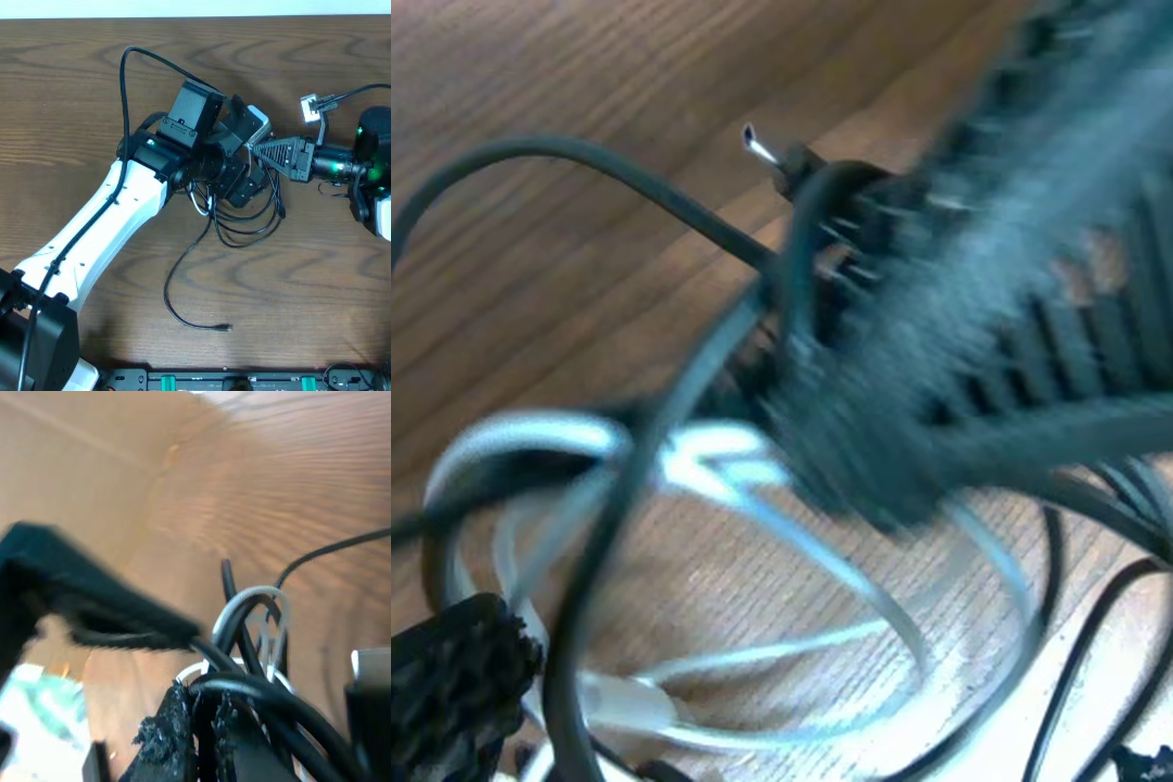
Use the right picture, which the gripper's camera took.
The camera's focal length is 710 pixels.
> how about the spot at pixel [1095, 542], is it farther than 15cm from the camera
Yes.
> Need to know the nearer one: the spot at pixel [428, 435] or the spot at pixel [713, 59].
The closer one is the spot at pixel [428, 435].
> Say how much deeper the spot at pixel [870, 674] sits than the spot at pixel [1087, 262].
About 16.1cm further away.
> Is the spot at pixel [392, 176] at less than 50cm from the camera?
Yes.
